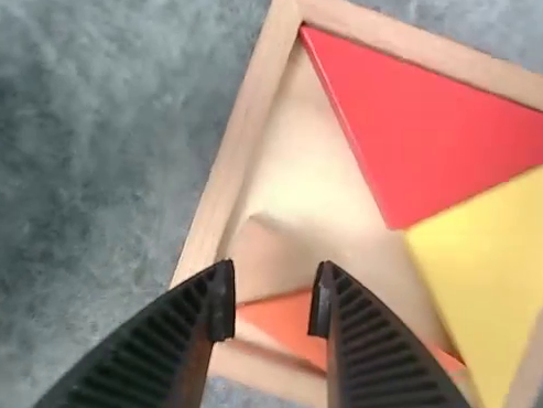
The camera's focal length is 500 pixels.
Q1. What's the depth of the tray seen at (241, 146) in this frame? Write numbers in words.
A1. Fifteen centimetres.

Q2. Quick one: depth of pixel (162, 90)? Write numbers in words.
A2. Fifteen centimetres.

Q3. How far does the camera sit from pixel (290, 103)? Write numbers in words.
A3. Fifteen centimetres.

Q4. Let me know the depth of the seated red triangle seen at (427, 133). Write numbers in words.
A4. Fifteen centimetres.

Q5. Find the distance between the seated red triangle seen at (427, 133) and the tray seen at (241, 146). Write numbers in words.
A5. Six centimetres.

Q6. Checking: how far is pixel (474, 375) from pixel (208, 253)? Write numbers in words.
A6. Nine centimetres.

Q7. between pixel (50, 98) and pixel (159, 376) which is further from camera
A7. Pixel (50, 98).

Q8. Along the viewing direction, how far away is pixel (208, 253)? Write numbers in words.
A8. Fifteen centimetres.

